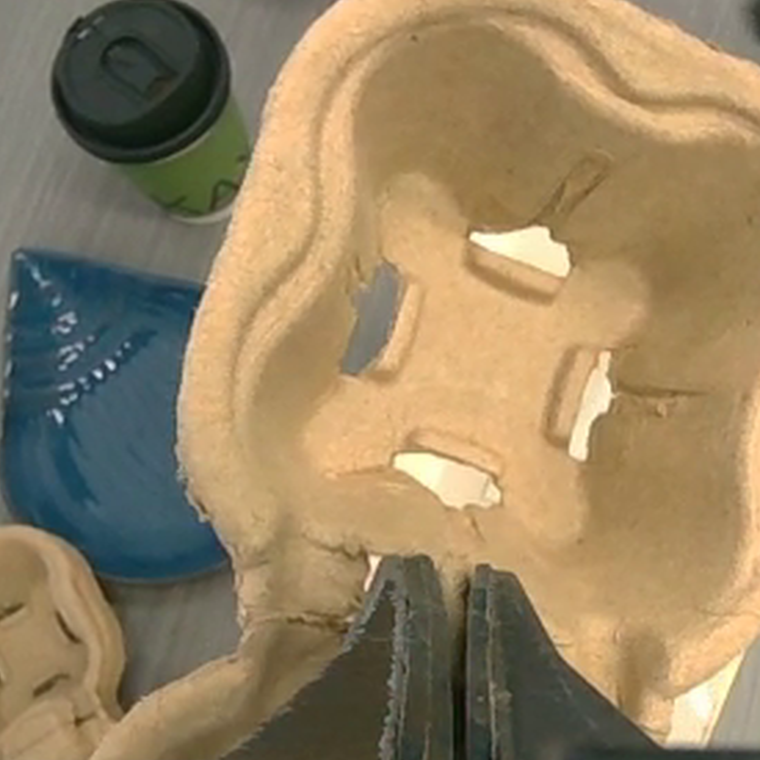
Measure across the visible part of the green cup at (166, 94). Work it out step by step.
Real size: about 8.3 cm
Opposite edges: (115, 165), (214, 28)
Apparent size = sqrt((214 - 115)^2 + (165 - 28)^2) = 169 px
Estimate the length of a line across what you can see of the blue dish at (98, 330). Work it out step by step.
Real size: about 17.3 cm
Opposite edges: (113, 266), (113, 578)
Apparent size = 578 - 266 = 312 px
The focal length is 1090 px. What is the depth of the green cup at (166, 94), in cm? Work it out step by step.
Depth = focal length * real size / apparent size = 1090 * 8.3 / 169 = 53.5 cm
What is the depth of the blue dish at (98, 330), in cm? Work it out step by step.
Depth = focal length * real size / apparent size = 1090 * 17.3 / 312 = 60.4 cm
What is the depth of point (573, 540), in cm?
20.0
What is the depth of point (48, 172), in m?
0.646
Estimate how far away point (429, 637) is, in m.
0.111
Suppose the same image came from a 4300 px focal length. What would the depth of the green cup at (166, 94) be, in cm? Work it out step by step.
Depth = focal length * real size / apparent size = 4300 * 8.3 / 169 = 211.2 cm
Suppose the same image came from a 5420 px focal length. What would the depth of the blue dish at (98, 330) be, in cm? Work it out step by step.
Depth = focal length * real size / apparent size = 5420 * 17.3 / 312 = 300.5 cm
